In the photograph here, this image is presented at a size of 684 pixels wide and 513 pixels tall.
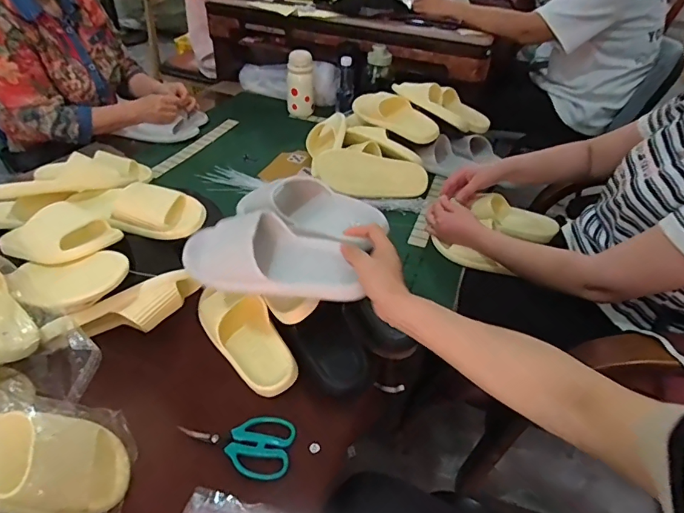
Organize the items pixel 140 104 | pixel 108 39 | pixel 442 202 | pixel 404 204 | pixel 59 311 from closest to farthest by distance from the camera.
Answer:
pixel 59 311
pixel 442 202
pixel 404 204
pixel 140 104
pixel 108 39

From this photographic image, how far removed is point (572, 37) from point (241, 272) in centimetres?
134.8

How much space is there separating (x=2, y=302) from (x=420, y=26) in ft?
4.38

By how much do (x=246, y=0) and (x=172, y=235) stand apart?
46.15 inches

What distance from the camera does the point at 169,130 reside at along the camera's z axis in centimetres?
130.7

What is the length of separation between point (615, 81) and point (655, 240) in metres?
1.10

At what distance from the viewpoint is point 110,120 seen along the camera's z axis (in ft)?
4.11

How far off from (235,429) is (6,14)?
121.4 cm

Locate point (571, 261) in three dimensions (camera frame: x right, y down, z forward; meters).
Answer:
(0.381, 0.009, 0.757)

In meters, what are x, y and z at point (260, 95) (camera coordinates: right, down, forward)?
(-0.298, -0.590, 1.671)

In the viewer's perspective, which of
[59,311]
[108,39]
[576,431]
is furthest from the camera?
[108,39]

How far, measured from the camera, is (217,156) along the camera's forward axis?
126.9cm

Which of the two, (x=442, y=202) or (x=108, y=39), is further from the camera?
(x=108, y=39)

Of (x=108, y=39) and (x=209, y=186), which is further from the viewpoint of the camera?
(x=108, y=39)

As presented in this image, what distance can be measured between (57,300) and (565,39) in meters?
1.50

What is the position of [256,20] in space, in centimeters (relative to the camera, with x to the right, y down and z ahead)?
(-29.9, -82.4, 159.2)

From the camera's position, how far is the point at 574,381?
394 millimetres

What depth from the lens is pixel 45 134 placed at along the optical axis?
123.7 centimetres

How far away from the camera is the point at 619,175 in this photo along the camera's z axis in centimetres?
82.6

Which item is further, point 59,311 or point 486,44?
point 486,44

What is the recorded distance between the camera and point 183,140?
1.33m

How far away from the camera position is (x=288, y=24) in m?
1.55

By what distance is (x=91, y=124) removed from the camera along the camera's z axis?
1250 millimetres
